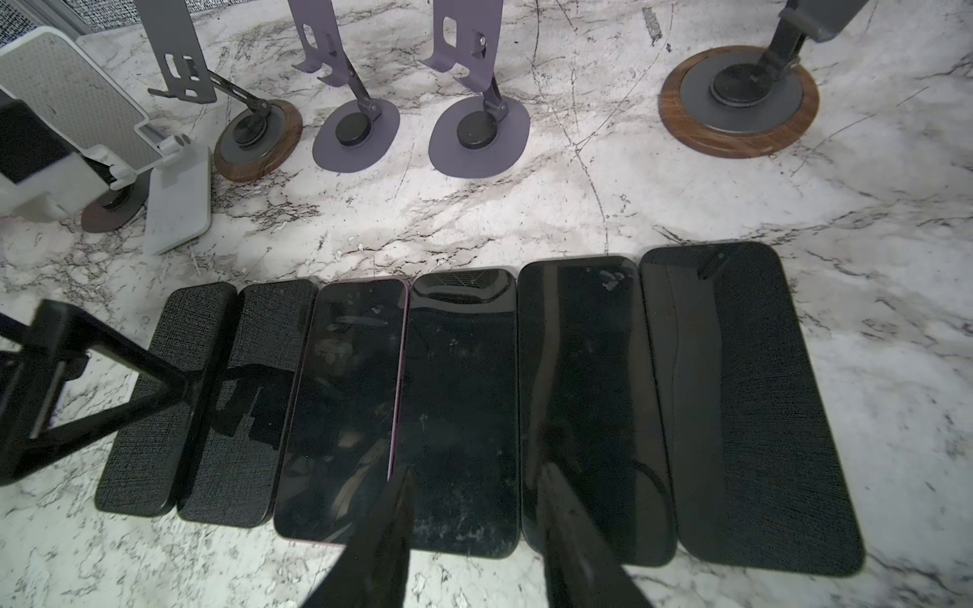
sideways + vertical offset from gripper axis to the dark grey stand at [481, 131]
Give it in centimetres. 1.1 centimetres to the right, then 7.2 centimetres up.
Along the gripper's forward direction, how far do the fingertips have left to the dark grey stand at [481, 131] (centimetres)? Roughly 23.3 centimetres.
